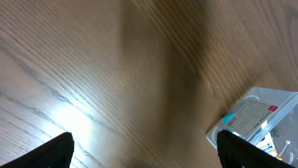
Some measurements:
Question: Check whether the distance from the camera to the spot at 233,51 is below 19 cm.
Answer: Nope

Question: I want to know how far the spot at 289,27 is from the container near 279,95. Measure in centimeters.
Answer: Approx. 18.0 cm

Question: How far does the spot at 125,67 lie from the point of view of this shot in centimeters?
Answer: Approx. 26.3 cm

Question: How far does the camera sit from the spot at 226,34 in centimeters?
Answer: Approx. 30.1 cm

Question: distance from the spot at 187,20 to the spot at 233,51 in centimeters?
Answer: Approx. 12.1 cm

Question: The container near 279,95 is how far from the camera in centimeters?
Answer: Approx. 27.3 cm

Question: Where along the depth axis is the spot at 187,20, counting from the camera in centimeters?
Answer: Approx. 27.6 cm

Question: Tell me how far into the scene the spot at 289,27 sits, measured from the camera. Measure in centimeters.
Answer: Approx. 33.7 cm

